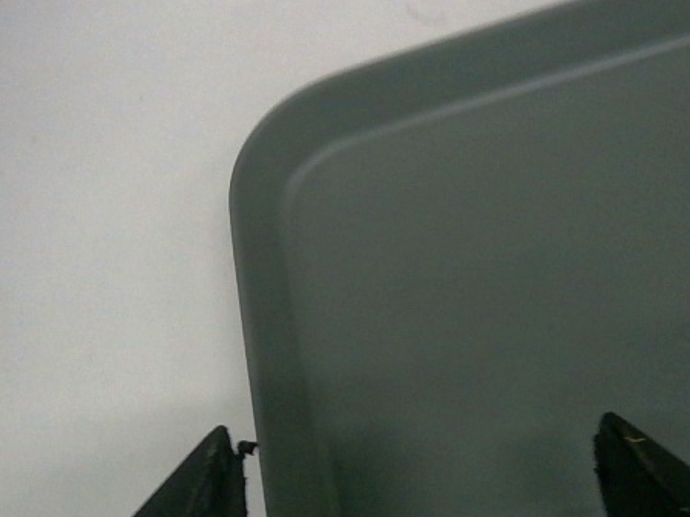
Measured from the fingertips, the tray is 0.078m away.
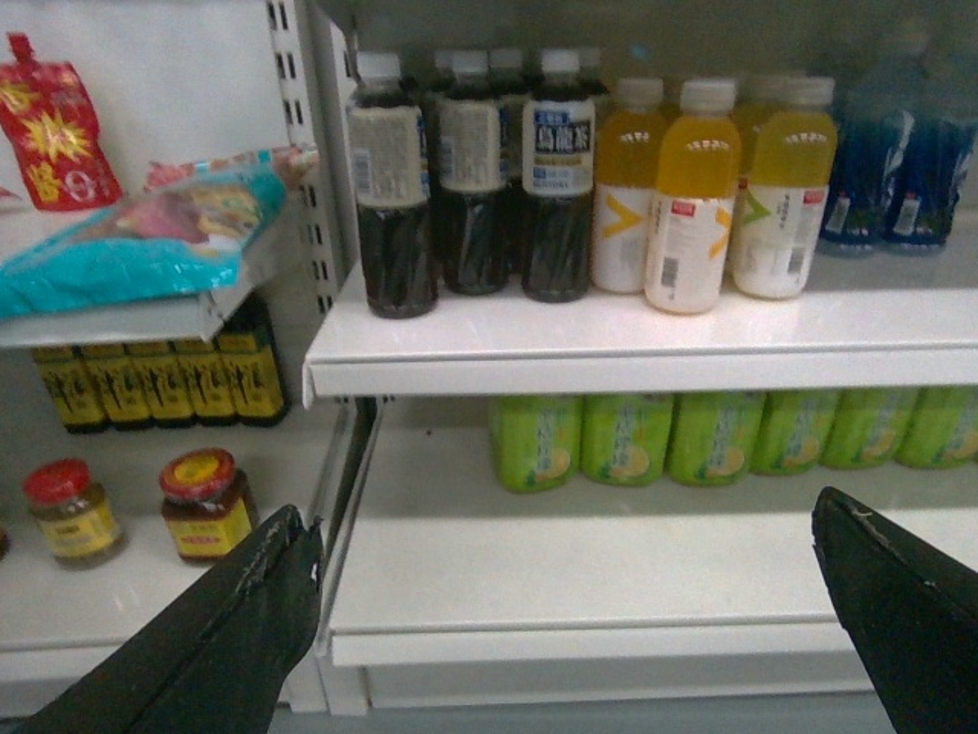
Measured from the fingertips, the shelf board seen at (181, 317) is 0.437m away.
